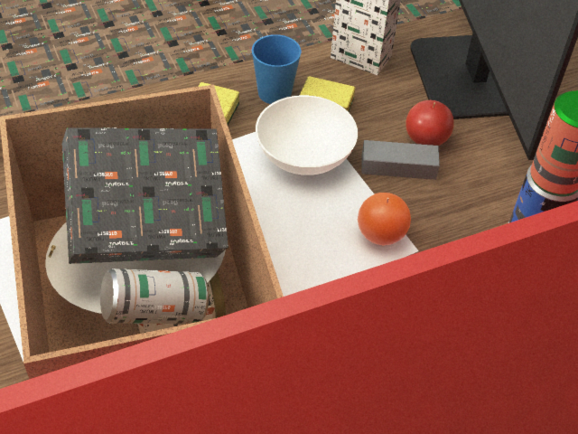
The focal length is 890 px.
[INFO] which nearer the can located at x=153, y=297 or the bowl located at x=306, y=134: the can
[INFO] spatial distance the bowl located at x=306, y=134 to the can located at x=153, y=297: 55 centimetres
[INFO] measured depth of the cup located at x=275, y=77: 152 centimetres
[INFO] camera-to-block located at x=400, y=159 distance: 146 centimetres
